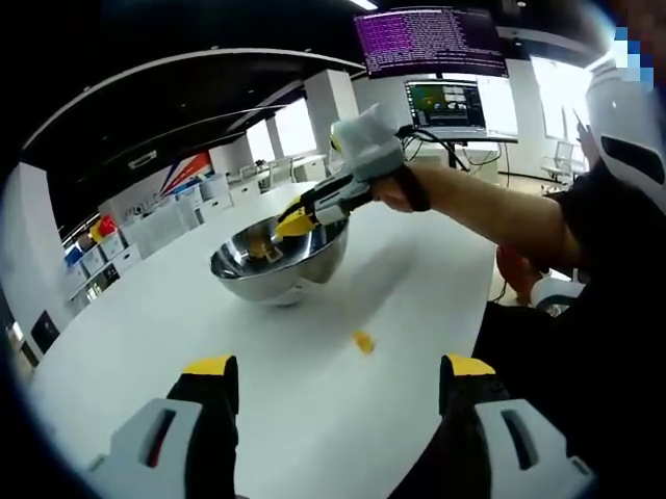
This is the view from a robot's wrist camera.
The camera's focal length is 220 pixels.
Of the spot at pixel (316, 179) and the spot at pixel (367, 126), which lies nearer to the camera?
Answer: The spot at pixel (367, 126).
How much is the distance from the spot at pixel (367, 126) to the spot at pixel (316, 179)?
Answer: 124 inches.
Is the spot at pixel (289, 344) further away from the camera than the spot at pixel (253, 324)?
Answer: No.
